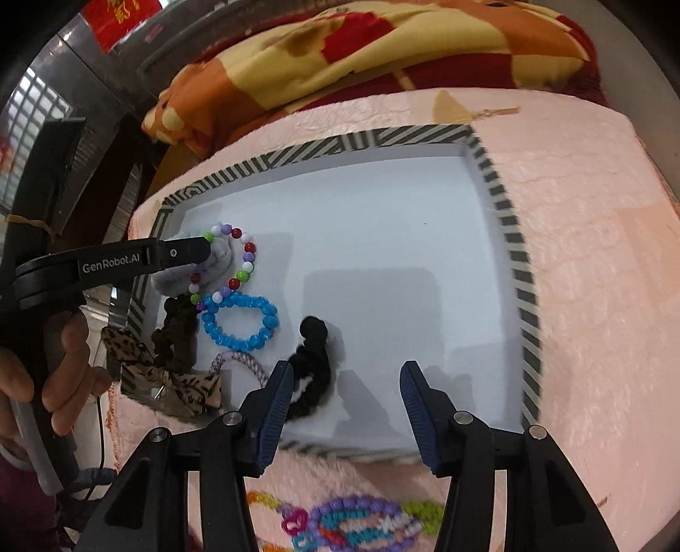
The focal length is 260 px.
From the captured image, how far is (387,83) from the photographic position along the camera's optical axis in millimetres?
215

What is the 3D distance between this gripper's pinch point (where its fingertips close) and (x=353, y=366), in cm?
3.5

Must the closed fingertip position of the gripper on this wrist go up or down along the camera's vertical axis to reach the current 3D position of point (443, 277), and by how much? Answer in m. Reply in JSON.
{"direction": "up", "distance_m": 0.051}

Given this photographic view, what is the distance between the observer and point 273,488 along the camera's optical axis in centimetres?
15.2

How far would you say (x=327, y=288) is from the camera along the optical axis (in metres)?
0.18

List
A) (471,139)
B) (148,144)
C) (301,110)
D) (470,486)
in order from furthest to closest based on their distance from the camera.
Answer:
(148,144)
(301,110)
(471,139)
(470,486)

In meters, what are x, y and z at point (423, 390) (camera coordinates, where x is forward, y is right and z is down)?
(0.094, 0.031, 0.035)

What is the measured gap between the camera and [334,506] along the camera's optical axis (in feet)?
0.43

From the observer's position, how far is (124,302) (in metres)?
0.25

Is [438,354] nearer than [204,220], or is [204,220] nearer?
[438,354]

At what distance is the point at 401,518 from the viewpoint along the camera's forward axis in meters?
0.12

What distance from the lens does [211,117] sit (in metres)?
0.21

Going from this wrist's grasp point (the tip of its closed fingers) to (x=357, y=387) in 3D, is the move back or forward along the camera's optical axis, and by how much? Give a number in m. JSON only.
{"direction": "forward", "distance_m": 0.030}

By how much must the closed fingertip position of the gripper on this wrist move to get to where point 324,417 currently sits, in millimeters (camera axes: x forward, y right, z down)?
(30, -13, 40)

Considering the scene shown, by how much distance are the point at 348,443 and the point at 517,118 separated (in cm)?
33.7

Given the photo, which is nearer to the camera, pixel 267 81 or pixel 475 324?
pixel 475 324

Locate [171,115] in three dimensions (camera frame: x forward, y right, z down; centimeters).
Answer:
(19.8, -20.0, -21.5)

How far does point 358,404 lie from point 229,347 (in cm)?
10.6

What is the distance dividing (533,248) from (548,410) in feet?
0.38

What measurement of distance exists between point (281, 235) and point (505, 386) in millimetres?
200

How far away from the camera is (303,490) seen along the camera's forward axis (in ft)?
0.48

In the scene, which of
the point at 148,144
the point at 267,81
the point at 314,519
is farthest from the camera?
the point at 148,144

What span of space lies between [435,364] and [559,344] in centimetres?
9.2

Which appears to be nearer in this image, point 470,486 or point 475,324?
point 470,486

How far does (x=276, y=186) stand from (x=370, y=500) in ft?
0.89

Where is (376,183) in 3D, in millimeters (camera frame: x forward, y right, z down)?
(200, 28, -96)

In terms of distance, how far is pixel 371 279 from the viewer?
0.582 ft
